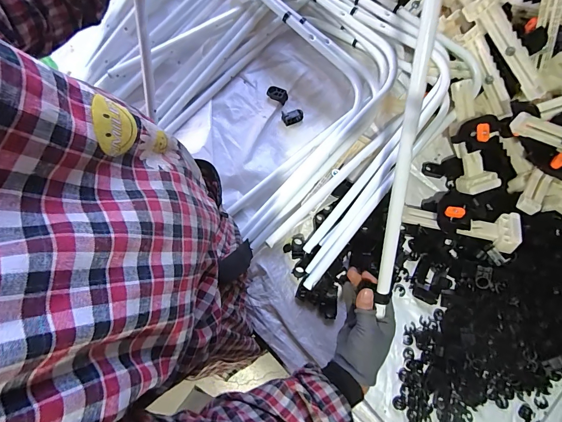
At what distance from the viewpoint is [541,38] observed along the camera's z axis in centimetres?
53.8

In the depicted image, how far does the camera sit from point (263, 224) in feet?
1.91

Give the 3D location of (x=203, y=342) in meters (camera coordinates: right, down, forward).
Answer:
(-0.081, 0.137, 0.337)

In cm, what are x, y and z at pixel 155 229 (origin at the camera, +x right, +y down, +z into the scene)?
(-8.0, 1.2, 20.5)

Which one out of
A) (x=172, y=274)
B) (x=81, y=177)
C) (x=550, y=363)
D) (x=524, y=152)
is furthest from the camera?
(x=524, y=152)

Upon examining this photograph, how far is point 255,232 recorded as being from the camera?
0.58 metres

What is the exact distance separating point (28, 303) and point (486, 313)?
0.64 meters

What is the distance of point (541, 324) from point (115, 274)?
669 millimetres

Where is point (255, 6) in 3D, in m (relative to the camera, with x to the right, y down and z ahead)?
(-0.052, -0.422, 0.670)

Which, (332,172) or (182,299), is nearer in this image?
(182,299)

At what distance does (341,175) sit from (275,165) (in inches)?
5.28

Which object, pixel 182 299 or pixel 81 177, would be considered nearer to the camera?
pixel 81 177

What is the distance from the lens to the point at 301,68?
0.71m

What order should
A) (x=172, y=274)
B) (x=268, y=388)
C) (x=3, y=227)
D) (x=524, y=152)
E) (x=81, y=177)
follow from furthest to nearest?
(x=524, y=152)
(x=268, y=388)
(x=172, y=274)
(x=81, y=177)
(x=3, y=227)

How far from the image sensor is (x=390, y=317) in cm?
43.7

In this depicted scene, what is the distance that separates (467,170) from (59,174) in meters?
0.65

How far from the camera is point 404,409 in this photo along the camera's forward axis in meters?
0.54

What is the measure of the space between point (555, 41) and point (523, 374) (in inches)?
22.70

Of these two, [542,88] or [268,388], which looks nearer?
[268,388]

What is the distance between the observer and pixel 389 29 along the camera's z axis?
618 mm

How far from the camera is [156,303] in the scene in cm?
19.4

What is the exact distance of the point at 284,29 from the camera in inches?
27.64

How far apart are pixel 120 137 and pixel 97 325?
0.367 feet
